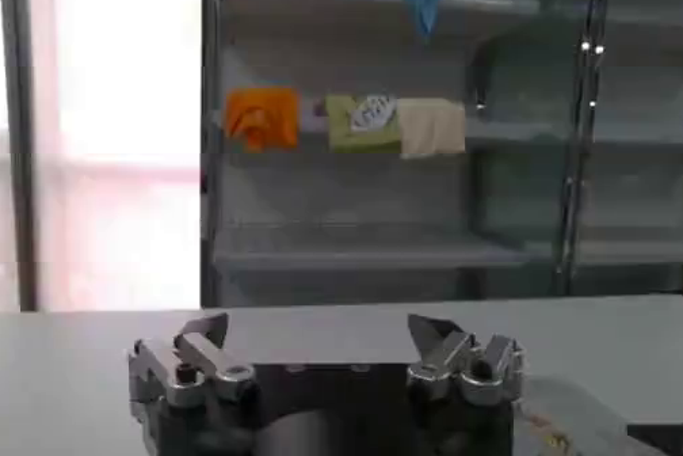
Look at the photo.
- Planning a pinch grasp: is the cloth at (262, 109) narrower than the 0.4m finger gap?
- Yes.
